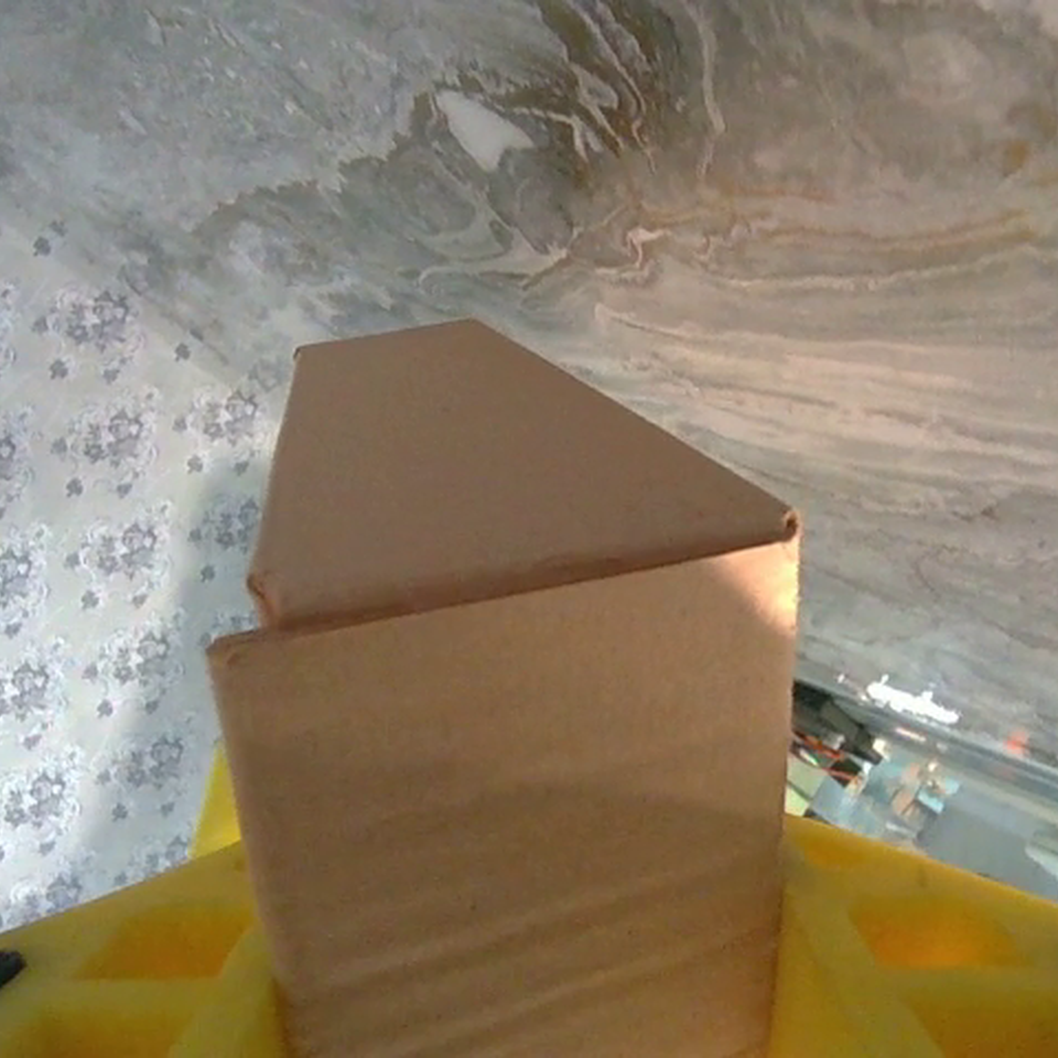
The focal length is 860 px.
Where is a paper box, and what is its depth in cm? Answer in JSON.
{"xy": [503, 706], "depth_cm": 6.0}
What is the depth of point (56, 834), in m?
0.661
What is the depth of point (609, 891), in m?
0.068
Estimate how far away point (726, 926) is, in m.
0.072
